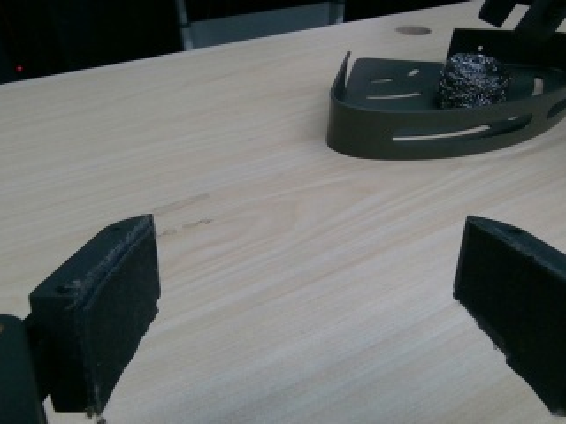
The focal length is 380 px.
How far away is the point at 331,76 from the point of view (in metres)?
0.419

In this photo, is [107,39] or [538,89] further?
[107,39]

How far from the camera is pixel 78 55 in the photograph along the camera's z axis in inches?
45.06

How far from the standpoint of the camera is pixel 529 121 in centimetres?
30.5

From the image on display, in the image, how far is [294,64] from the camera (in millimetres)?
452

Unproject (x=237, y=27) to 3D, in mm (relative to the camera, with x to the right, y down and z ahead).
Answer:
(-168, -688, 1414)

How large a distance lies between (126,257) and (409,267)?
17.3 centimetres

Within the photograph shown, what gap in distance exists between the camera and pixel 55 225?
24.7 cm

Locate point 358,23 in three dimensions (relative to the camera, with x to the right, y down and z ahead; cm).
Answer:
(11.1, -27.8, 56.6)

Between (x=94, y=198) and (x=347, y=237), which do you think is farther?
(x=94, y=198)

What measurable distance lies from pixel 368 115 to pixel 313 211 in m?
0.086

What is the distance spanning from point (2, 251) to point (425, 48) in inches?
19.25

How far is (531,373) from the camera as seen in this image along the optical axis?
77mm

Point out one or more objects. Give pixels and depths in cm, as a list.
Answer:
- tray (377,135): 28.7 cm
- scourer (473,80): 32.9 cm

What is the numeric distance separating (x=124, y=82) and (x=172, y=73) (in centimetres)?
5.4

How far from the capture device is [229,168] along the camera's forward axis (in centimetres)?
29.2

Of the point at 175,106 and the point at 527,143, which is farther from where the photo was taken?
the point at 175,106

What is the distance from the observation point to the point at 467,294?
96mm
